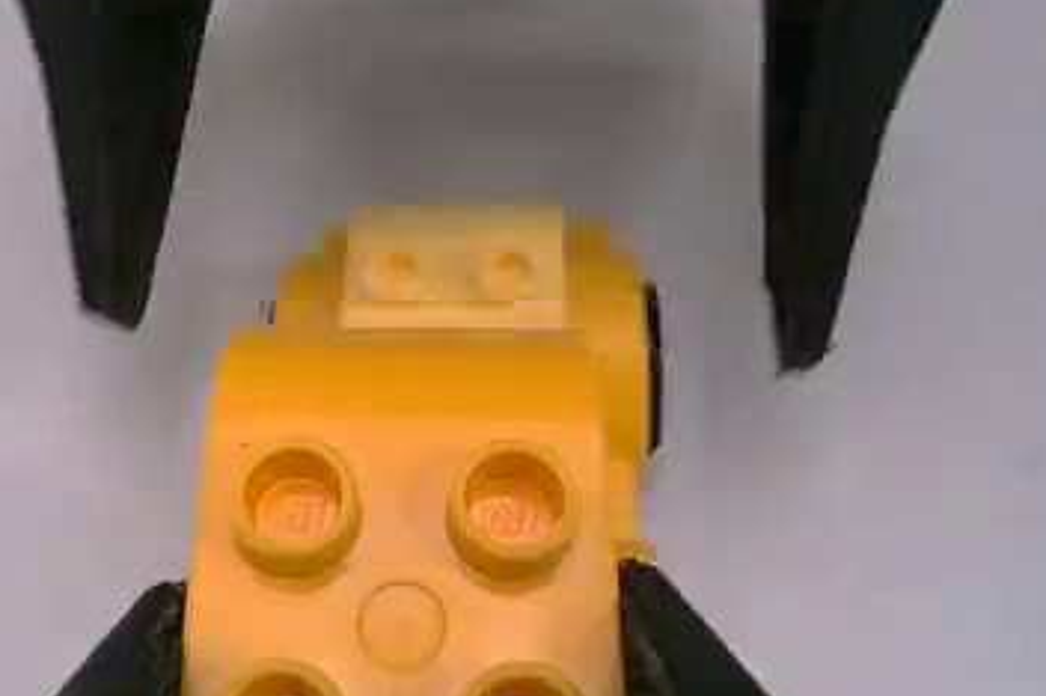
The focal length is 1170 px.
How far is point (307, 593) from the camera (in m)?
0.084
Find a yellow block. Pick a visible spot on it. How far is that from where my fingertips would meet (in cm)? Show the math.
Where the fingertips would meet: at (402, 638), depth: about 9.5 cm
Yellow block: at (426, 444), depth: about 9.0 cm
Forward = object depth - fingertip depth = 9.0 - 9.5 = -0.5 cm
Right of the fingertips: about 0.2 cm
Down from the fingertips: about -1.7 cm
Straight-line distance = sqrt(forward^2 + right^2 + down^2) = sqrt((-0.5)^2 + 0.2^2 + (-1.7)^2) = 1.8 cm
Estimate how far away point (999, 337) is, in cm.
19.3
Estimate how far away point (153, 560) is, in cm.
18.7
